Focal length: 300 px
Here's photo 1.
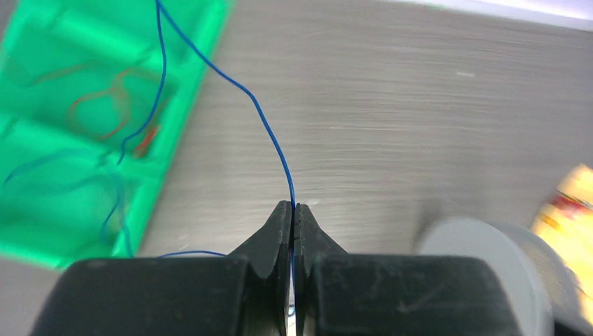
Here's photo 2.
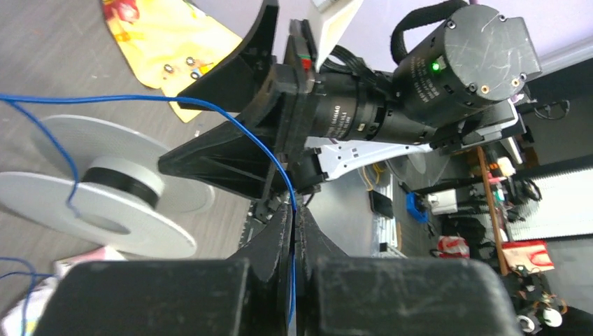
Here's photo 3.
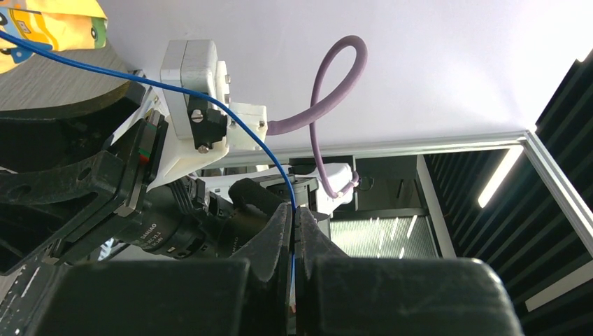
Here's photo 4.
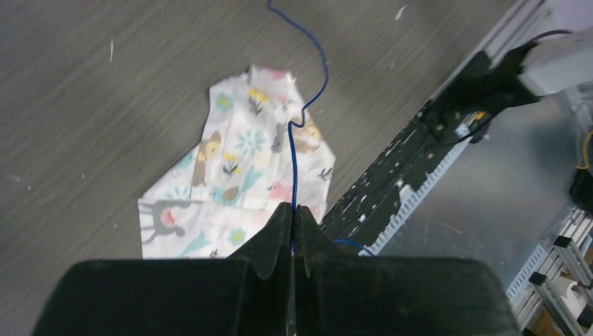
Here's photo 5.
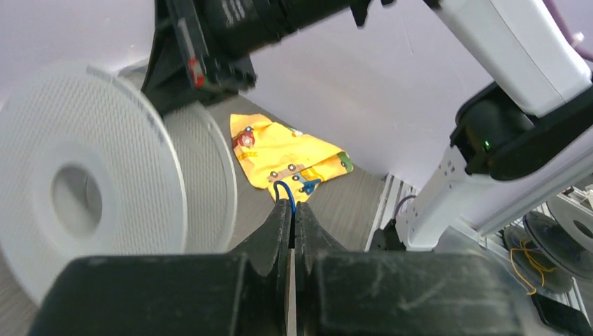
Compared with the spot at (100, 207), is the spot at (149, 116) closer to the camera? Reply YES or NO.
YES.
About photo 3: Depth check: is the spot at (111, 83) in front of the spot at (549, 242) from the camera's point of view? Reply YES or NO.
YES.
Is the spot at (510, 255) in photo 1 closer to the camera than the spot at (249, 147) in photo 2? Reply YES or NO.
NO.
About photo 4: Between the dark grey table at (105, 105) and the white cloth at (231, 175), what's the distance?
0.180 m.
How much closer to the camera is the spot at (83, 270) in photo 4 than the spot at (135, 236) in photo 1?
0.333 m.
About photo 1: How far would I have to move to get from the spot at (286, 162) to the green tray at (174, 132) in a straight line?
0.158 m.
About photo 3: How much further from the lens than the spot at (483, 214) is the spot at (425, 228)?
0.911 m.
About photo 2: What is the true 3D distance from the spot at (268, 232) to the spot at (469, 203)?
3.767 m.
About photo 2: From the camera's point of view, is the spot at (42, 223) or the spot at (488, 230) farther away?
The spot at (488, 230).
